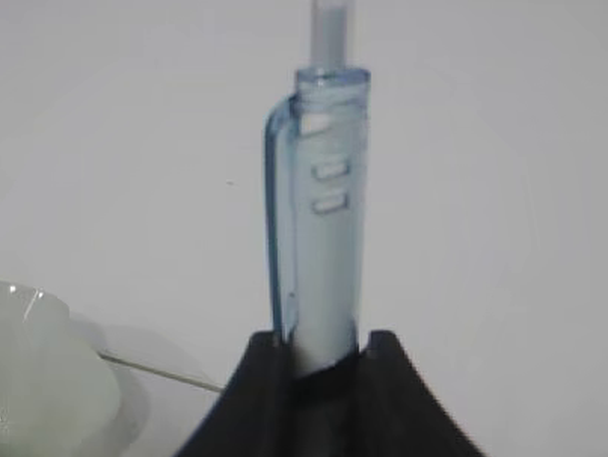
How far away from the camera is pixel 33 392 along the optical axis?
34.7cm

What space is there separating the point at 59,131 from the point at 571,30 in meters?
0.461

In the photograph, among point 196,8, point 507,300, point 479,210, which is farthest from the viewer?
point 196,8

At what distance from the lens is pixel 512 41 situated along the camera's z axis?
666mm

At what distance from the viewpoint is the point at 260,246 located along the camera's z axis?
46.3cm

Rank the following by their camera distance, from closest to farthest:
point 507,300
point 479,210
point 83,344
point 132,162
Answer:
point 83,344
point 507,300
point 479,210
point 132,162

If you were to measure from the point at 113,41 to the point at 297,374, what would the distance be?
0.694 metres

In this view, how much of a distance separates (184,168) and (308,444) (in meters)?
0.442

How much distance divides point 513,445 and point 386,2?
54.9 centimetres

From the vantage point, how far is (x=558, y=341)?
0.377 metres

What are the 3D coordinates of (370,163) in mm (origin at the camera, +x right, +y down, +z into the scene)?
(48, -47, 527)

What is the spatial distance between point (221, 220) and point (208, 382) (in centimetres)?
13.7

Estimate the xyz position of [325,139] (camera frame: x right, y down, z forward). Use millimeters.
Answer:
(3, -12, 100)

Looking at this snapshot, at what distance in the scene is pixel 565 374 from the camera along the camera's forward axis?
0.360 m

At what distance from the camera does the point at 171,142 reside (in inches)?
22.62

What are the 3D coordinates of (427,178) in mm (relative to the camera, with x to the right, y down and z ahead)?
(85, -34, 505)

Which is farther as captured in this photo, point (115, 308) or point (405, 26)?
point (405, 26)

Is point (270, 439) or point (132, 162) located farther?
point (132, 162)

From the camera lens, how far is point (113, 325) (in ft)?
1.377

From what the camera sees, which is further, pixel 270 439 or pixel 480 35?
pixel 480 35

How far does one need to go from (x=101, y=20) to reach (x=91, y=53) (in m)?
0.086

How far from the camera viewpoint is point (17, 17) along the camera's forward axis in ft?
2.719

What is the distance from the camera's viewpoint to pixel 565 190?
1.572 feet
